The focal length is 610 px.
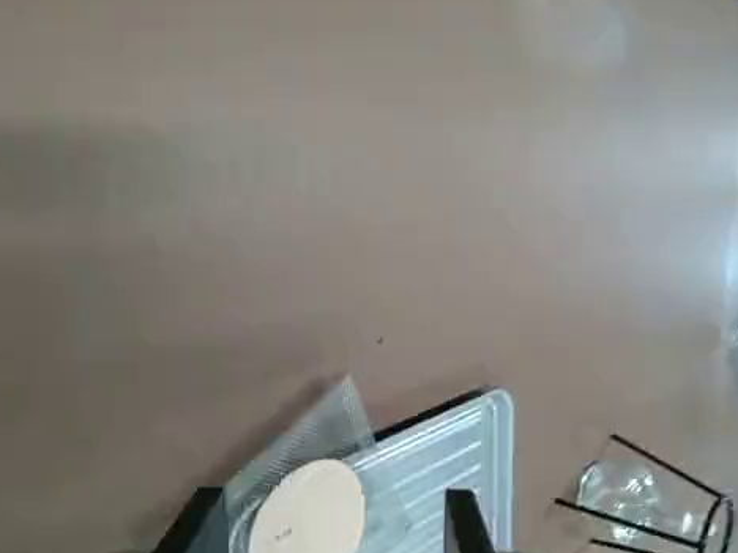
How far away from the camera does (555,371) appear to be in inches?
21.30

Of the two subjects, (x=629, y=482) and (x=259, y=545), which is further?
(x=629, y=482)

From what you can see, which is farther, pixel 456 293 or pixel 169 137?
pixel 456 293

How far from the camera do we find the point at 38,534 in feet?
0.823

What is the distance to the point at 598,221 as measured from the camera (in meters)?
0.564

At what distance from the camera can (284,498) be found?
0.326 m

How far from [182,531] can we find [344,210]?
0.823 feet

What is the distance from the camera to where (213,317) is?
301 millimetres

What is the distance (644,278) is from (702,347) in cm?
23.8

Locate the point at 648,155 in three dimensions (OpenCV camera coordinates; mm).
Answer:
(281, -121, 621)

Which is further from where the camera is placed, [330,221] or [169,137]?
[330,221]

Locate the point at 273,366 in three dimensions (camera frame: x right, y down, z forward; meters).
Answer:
(-0.052, 0.049, 0.329)

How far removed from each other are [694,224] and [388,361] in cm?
51.9

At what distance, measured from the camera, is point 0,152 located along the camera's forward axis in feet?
0.761

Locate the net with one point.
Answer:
(324, 432)

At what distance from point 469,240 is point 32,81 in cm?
28.5

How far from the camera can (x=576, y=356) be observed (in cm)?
56.6

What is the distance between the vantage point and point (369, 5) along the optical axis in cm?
34.9
